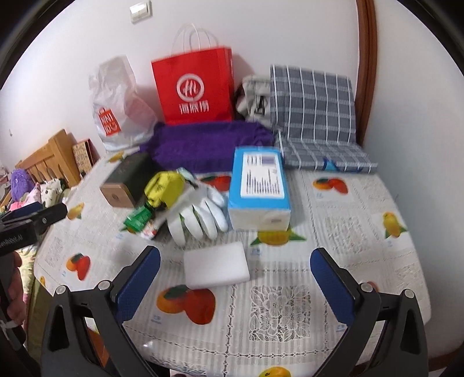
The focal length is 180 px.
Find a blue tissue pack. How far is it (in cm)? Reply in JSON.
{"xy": [258, 186], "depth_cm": 27.0}
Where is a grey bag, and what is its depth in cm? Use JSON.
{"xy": [255, 96], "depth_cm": 47.6}
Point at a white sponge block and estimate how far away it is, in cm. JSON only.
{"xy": [216, 265], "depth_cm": 21.6}
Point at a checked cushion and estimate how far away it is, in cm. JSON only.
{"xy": [313, 116], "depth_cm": 42.6}
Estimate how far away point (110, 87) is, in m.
0.36
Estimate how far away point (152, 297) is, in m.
0.21
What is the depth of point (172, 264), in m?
0.24
